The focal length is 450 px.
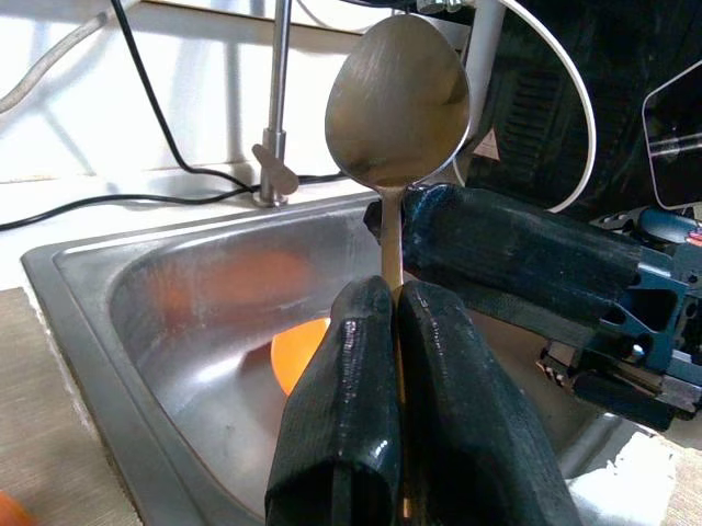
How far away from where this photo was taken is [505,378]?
0.213 ft

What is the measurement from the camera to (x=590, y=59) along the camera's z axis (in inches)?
21.14

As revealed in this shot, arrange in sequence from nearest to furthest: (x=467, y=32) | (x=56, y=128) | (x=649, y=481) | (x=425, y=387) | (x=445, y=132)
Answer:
(x=425, y=387), (x=445, y=132), (x=649, y=481), (x=56, y=128), (x=467, y=32)

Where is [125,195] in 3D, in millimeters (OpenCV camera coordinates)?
(-245, -76, 474)

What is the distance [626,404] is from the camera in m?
0.14

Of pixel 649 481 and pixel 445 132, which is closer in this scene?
pixel 445 132

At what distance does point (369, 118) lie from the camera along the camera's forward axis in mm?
139

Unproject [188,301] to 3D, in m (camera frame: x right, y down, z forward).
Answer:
(-0.172, 0.037, 0.460)

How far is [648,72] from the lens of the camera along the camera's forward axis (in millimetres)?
502

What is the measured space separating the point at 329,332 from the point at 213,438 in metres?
0.43

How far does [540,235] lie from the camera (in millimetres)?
124

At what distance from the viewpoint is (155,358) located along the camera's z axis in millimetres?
429

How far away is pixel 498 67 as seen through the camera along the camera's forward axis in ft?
2.05

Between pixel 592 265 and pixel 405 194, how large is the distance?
0.05m

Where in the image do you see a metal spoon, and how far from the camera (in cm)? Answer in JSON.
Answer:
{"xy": [399, 103], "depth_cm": 13.6}

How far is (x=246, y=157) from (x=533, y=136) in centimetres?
38.9

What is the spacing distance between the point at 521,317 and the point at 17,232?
1.493ft
